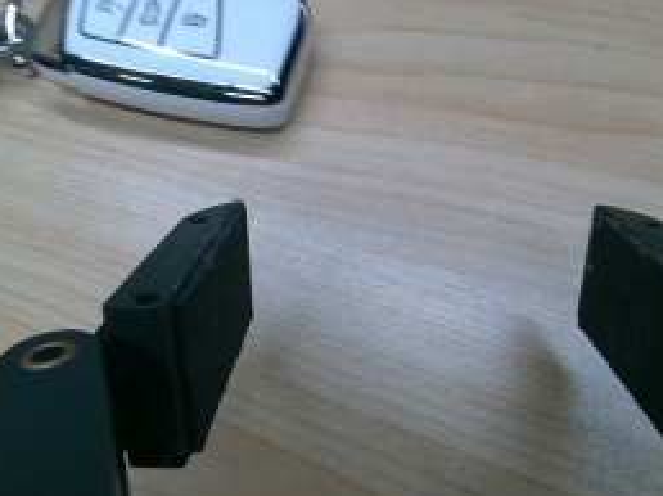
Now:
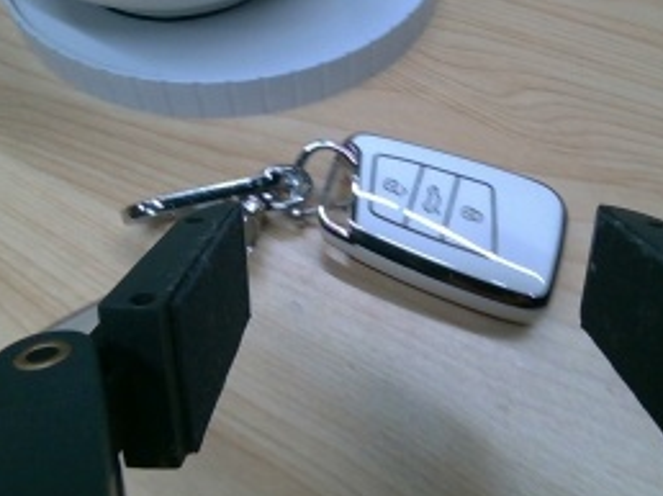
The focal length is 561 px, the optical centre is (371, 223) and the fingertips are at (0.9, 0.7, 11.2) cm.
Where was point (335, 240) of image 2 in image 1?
[51, 73]
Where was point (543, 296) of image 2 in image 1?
[277, 92]
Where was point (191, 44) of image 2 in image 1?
out of view
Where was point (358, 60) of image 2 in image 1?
out of view
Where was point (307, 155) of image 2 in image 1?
out of view
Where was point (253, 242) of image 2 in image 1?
out of view
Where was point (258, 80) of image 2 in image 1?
out of view
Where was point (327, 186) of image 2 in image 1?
[45, 23]
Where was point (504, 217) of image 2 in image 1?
[231, 19]
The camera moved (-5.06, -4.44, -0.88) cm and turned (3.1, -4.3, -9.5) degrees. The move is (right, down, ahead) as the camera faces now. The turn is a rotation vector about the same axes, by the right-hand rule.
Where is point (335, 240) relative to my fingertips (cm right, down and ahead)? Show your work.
In image 1: (51, 73)
Lens distortion: small
With the camera's turn undone = (51, 73) rotated by (-3.1, 4.3, 9.5) degrees = (133, 65)
Shift in x = 133 - 335 = -202 px
Pixels from centre = 133 - 371 = -238 px
Depth = (focal length * move right - pixels from centre * move ahead) / shift = (561 * (-5.06) - (-238) * (-0.88)) / (-202) = (-2838.66 - 209.44) / (-202) = -3048.1 / (-202) = 15.1 cm
Right of the camera = (x - centre x) * depth / focal length = (335 - 371) * 15.1 / 561 = -1.0 cm
Down from the camera = (y - centre y) * depth / focal length = (240 - 223) * 15.1 / 561 = 0.5 cm
From the fingertips = (right, down, depth) - fingertips = (-1.0, 0.5, 15.1) - (0.9, 0.7, 11.2) = (-1.9, -0.2, 3.9) cm
Would the fingertips close on that exact spot? no
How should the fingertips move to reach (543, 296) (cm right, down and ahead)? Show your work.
In image 1: (277, 92)
Lens distortion: small
With the camera's turn undone = (277, 92) rotated by (-3.1, 4.3, 9.5) degrees = (340, 115)
Shift in x = 340 - 543 = -203 px
Pixels from centre = 340 - 371 = -31 px
Depth = (focal length * move right - pixels from centre * move ahead) / shift = (561 * (-5.06) - (-31) * (-0.88)) / (-203) = (-2838.66 - 27.28) / (-203) = -2865.94 / (-203) = 14.1 cm
Right of the camera = (x - centre x) * depth / focal length = (543 - 371) * 14.1 / 561 = 4.3 cm
Down from the camera = (y - centre y) * depth / focal length = (296 - 223) * 14.1 / 561 = 1.8 cm
From the fingertips = (right, down, depth) - fingertips = (4.3, 1.8, 14.1) - (0.9, 0.7, 11.2) = (3.4, 1.1, 2.9) cm
Would the fingertips close on that exact spot? no
